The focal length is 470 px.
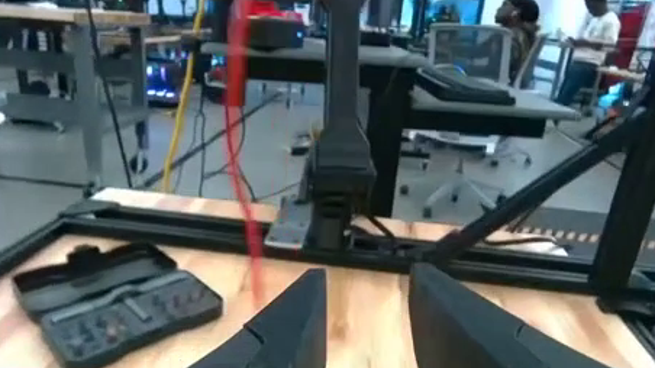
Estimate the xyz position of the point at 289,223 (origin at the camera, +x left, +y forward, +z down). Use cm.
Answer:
(5.5, 67.1, 5.7)

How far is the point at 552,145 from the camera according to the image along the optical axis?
4.244m

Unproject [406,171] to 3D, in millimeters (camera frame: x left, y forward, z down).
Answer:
(-578, 3470, -88)

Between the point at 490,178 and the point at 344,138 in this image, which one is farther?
the point at 490,178

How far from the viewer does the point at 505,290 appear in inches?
23.29

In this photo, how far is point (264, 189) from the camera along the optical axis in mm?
2845

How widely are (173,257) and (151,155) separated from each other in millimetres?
2877

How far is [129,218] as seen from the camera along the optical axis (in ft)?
2.186

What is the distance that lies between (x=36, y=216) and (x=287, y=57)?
2.053 meters

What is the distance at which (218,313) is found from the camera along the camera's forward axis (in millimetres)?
486

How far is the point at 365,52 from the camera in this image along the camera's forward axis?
981mm

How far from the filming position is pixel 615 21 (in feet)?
14.482

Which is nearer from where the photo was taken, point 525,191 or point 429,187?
point 525,191

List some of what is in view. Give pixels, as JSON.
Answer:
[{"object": "hanging wire", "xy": [234, 160]}]

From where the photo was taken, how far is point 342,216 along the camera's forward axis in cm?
61.6

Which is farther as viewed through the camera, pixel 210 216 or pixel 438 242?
pixel 210 216

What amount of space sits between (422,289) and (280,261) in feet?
1.750

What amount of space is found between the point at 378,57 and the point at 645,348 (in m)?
0.658
